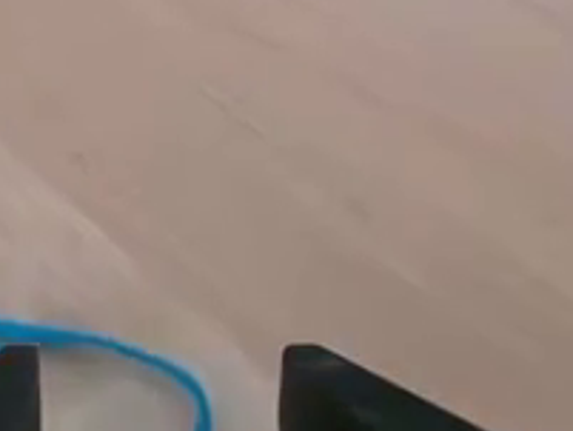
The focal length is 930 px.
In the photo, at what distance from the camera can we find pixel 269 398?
0.557 ft

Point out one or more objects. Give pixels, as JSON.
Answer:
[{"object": "blue rubber band", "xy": [64, 335]}]

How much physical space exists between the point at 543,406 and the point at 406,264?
0.110 feet

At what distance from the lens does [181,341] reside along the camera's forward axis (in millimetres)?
172

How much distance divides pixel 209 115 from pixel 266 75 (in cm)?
1.5

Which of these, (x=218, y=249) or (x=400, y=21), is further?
(x=400, y=21)

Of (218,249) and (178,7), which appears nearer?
(218,249)

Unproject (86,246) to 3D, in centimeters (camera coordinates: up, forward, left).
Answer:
(-0.6, 17.8, 3.9)

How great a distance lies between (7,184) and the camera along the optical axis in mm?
181

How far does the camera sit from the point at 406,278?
7.15 inches

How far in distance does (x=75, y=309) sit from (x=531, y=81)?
10.2 centimetres

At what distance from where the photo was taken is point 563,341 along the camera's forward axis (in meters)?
0.180

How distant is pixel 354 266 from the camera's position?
181 millimetres

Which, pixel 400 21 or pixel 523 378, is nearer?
pixel 523 378

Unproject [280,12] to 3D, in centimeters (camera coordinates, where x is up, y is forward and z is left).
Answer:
(4.3, 20.3, 0.2)

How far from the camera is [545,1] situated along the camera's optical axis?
20.9 cm

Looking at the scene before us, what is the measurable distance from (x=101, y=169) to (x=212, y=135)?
0.024 metres

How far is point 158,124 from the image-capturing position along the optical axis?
0.623 ft
